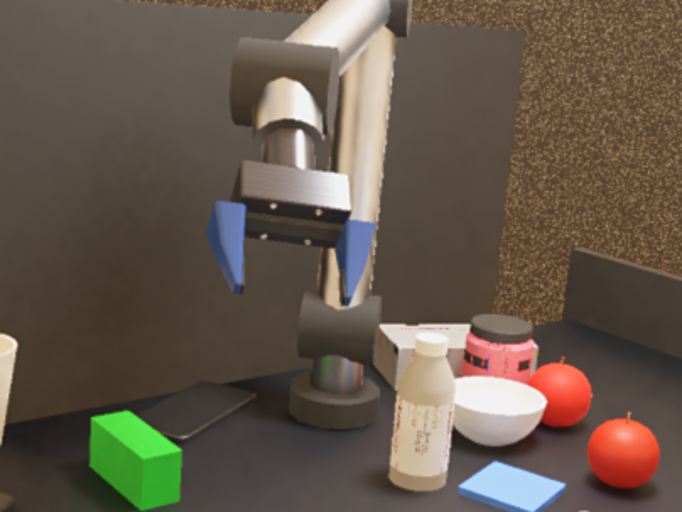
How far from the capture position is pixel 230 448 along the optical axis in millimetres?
1089

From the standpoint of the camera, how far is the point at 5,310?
1.262m

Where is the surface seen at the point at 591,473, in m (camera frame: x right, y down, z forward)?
(0.251, 0.218, 1.094)

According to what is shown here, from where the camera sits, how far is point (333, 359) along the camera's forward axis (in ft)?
3.779

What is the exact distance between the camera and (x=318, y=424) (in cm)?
114.9

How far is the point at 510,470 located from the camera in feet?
3.506

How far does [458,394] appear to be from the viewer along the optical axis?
1194 mm

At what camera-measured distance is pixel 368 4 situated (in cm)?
105.5

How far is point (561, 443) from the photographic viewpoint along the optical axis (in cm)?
116.5

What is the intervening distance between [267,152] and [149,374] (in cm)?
62.1

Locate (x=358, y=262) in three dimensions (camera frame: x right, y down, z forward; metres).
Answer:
(0.013, 0.005, 0.803)

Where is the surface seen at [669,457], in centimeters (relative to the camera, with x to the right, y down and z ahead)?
(34.7, 21.3, 115.1)

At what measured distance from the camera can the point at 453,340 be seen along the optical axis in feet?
4.315
